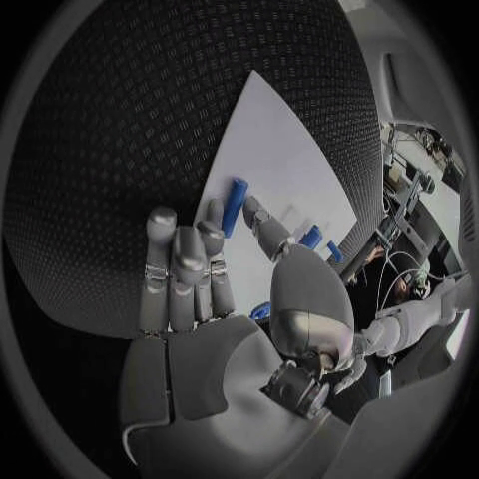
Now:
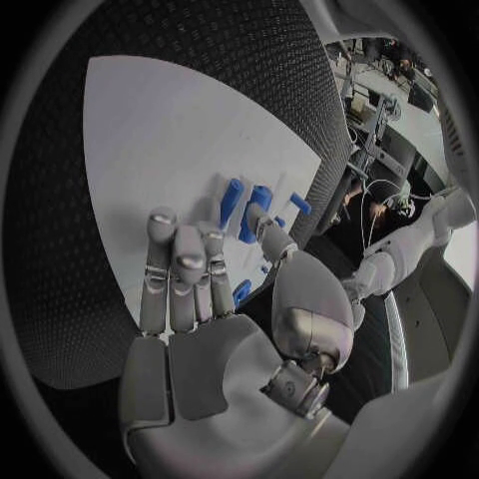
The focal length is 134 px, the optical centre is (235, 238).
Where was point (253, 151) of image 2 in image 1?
[318, 195]
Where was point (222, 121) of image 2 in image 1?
[308, 166]
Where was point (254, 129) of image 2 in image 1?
[324, 179]
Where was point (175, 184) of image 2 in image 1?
[267, 196]
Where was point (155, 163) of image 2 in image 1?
[262, 175]
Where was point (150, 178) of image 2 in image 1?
[255, 183]
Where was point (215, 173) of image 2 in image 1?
[292, 201]
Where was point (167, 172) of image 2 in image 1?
[266, 185]
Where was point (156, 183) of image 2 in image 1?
[257, 189]
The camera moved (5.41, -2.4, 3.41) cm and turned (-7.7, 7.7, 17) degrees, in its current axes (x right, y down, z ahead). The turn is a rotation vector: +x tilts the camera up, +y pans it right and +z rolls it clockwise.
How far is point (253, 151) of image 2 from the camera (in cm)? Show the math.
Same point in image 1: (318, 195)
Lens distortion: too large to triangulate
Estimated depth ≈ 13.8 cm
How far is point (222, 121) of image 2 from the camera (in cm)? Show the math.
Same point in image 1: (308, 166)
Lens distortion: too large to triangulate
Estimated depth ≈ 10.0 cm
